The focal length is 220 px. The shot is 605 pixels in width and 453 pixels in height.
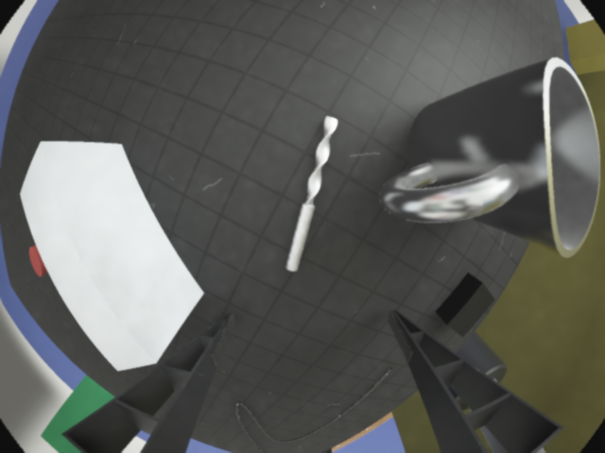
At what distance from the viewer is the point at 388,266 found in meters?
0.127

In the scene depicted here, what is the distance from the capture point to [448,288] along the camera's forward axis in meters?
0.133

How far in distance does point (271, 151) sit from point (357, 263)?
0.079 metres

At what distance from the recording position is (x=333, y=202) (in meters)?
0.117

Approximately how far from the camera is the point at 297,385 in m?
0.154

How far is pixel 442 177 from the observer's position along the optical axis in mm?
85

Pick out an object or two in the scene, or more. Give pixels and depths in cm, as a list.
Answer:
- mug (513, 143): 4.0 cm
- block (465, 305): 11.7 cm

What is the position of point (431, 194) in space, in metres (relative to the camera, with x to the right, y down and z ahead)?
(0.034, -0.008, 0.052)

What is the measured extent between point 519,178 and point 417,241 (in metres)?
0.086

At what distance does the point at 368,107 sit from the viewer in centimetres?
10.5

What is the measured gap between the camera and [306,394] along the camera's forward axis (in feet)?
0.520

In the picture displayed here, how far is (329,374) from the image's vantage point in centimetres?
15.1

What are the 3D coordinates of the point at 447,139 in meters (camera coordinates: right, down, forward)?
(0.060, -0.036, 0.073)
